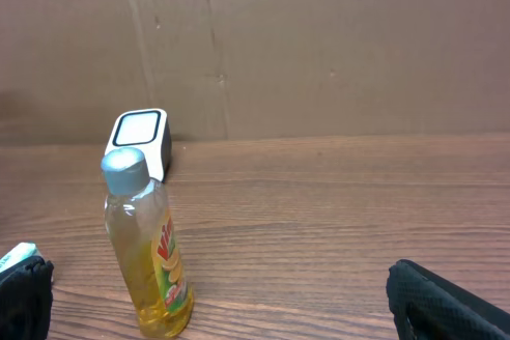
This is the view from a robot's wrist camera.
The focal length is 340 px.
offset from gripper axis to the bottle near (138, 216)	left by 6.5 centimetres; down by 7.1 centimetres
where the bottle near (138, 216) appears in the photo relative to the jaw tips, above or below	above
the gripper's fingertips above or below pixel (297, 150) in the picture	below
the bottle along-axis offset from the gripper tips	12.7 centimetres
